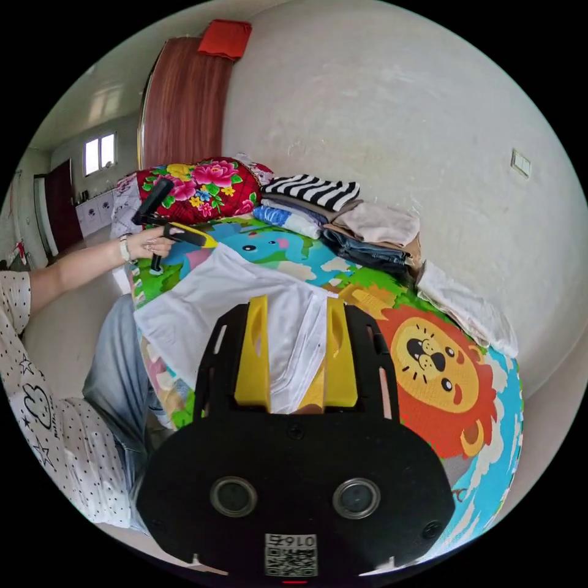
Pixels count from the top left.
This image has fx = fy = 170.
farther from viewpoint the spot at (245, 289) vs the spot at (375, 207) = spot at (375, 207)
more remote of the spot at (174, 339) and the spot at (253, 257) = spot at (253, 257)
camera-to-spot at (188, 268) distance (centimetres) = 60.0
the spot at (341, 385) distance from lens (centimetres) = 6.4
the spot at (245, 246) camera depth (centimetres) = 77.2
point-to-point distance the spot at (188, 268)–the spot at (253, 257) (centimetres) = 26.9
